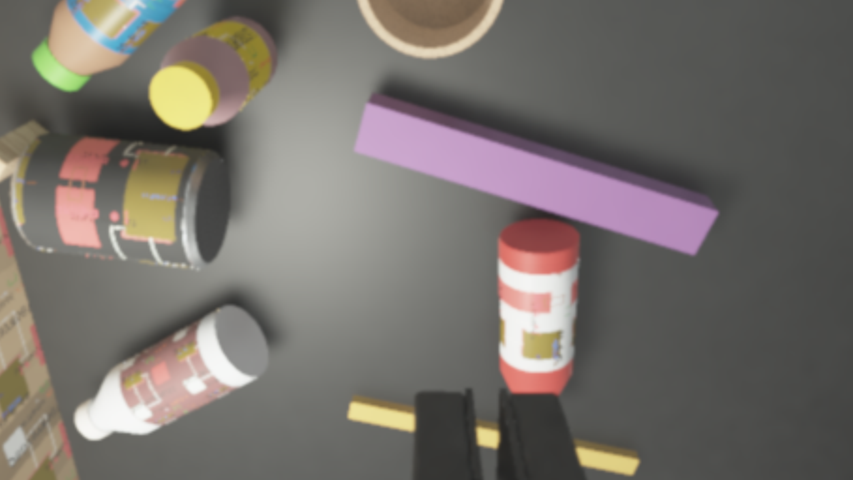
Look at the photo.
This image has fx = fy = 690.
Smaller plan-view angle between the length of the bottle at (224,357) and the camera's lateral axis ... 32 degrees
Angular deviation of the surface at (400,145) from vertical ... 90 degrees
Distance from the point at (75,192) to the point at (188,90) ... 11.5 cm
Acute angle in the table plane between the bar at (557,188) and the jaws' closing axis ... 17 degrees
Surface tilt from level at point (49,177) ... 40 degrees
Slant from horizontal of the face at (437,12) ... 0 degrees
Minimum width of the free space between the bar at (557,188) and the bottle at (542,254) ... 1.0 cm
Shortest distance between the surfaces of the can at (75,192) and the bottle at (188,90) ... 3.1 cm
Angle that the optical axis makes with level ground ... 63 degrees
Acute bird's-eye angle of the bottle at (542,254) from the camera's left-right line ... 87 degrees
